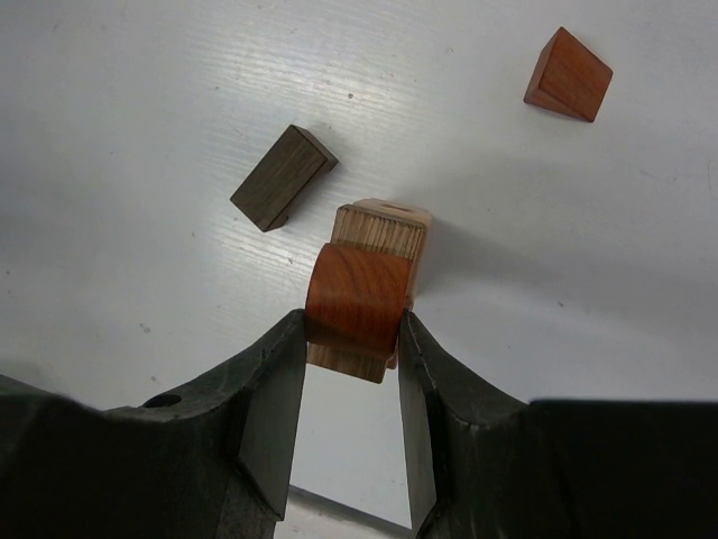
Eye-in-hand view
Prompt: If you measured the dark brown cuboid with a tape, what would you get along its longest side, in centimetres? Answer in a sentence.
Response: It measures roughly 6.2 cm.

Prompt: So how far away from us is the reddish wedge in this picture, in centimetres? Answer in a sentence.
Response: The depth is 22.6 cm.

Prompt: How wide is the dark brown cuboid, for grasping purposes, in centimetres? Tell me briefly.
Response: 3.0 cm wide.

Prompt: which one is more distant the reddish-brown rounded block or the dark brown cuboid
Tell me briefly.
Response: Farther: the dark brown cuboid

Prompt: Tell me how far it is between the dark brown cuboid at (283, 177) and the reddish-brown rounded block at (357, 294). Use centimetres. Tell me briefly.
Response: Around 13.9 cm, point to point.

